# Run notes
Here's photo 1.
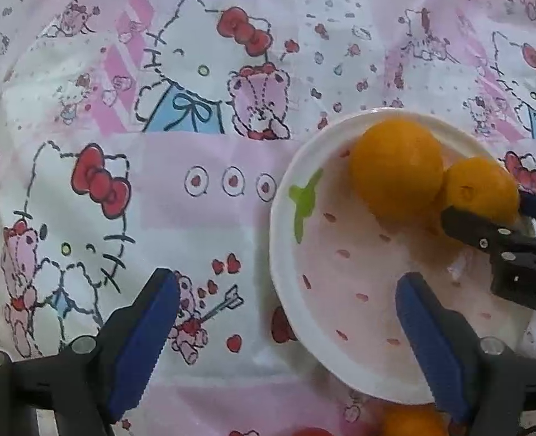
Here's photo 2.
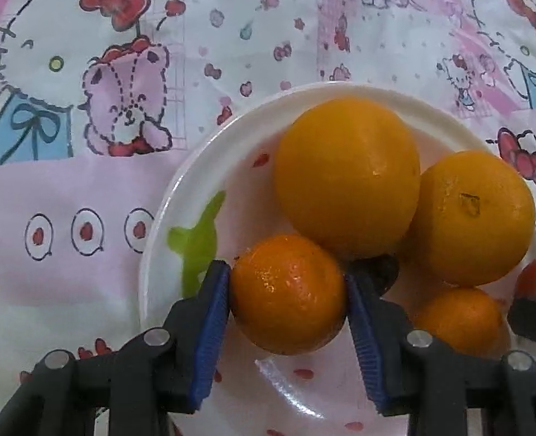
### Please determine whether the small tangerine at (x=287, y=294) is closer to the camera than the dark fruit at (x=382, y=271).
Yes.

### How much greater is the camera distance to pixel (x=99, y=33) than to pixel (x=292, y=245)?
2.9cm.

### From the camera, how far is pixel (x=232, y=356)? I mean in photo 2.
13.2cm.

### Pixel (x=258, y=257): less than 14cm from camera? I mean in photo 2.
Yes.

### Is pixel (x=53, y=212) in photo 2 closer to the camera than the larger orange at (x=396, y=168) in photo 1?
Yes.

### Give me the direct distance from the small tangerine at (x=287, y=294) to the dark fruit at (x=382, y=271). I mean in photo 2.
5.6cm.

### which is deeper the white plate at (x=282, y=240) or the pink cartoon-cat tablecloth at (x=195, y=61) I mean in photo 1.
The pink cartoon-cat tablecloth.

